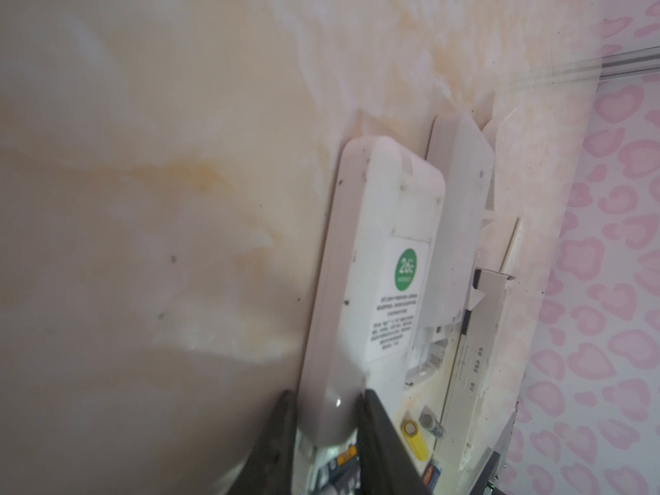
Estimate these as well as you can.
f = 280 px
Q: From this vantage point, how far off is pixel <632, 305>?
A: 571 millimeters.
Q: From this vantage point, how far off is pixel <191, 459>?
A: 74 millimeters.
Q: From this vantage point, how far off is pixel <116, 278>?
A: 55 millimeters.
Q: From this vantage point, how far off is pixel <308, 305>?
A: 95 millimeters.
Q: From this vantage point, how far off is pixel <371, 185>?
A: 83 millimeters.
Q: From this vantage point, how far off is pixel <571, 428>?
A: 623 millimeters.
